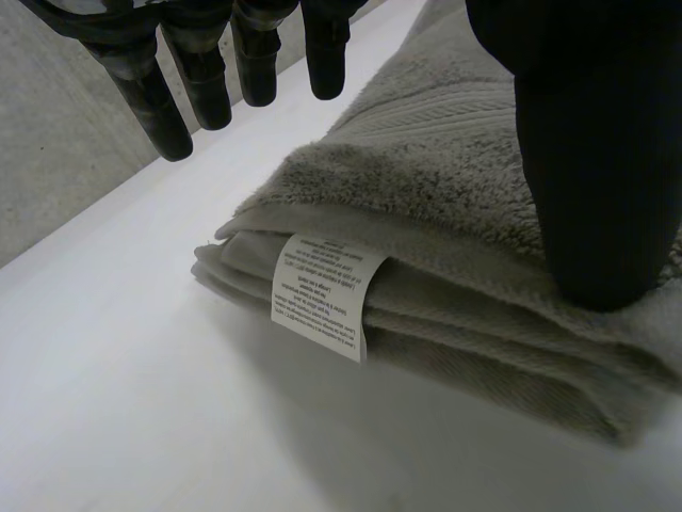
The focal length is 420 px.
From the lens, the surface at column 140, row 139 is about 0.583 m away.
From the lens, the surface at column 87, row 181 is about 0.558 m away.
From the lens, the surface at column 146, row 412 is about 0.271 m away.
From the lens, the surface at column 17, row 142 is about 0.506 m away.
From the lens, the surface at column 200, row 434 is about 0.248 m away.
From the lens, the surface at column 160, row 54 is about 0.571 m away.
